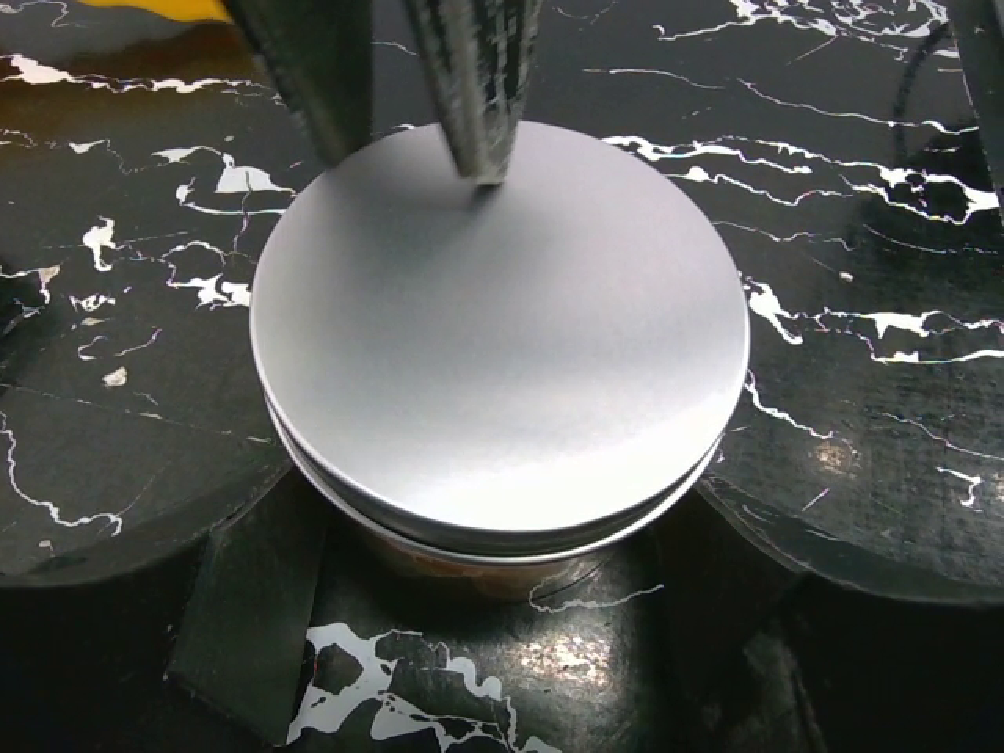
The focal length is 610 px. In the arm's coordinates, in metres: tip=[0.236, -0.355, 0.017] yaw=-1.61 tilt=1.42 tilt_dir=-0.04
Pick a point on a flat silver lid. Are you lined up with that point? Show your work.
Flat silver lid: pixel (499, 320)
Spot straight below the gripper: (496, 461)
Gap right in the picture ≈ 0.001 m
Gap up in the picture ≈ -0.003 m
Picture right, in the arm's axes = (cos(yaw), sin(yaw)) = (cos(-1.61), sin(-1.61)) = (-0.039, -0.999)
Picture up, in the arm's axes = (-sin(yaw), cos(yaw)) = (0.999, -0.039)
Move = gap right * picture right + gap up * picture up = 0.001 * (-0.039, -0.999) + (-0.003) * (0.999, -0.039) = (-0.003, -0.001) m
Target = tip + move = (0.236, -0.355) + (-0.003, -0.001) = (0.233, -0.356) m
Distance to move = sqrt((-0.003)^2 + (-0.001)^2) = 0.003 m
Lined up (within 0.02 m)? 0.003 < 0.02, so yes
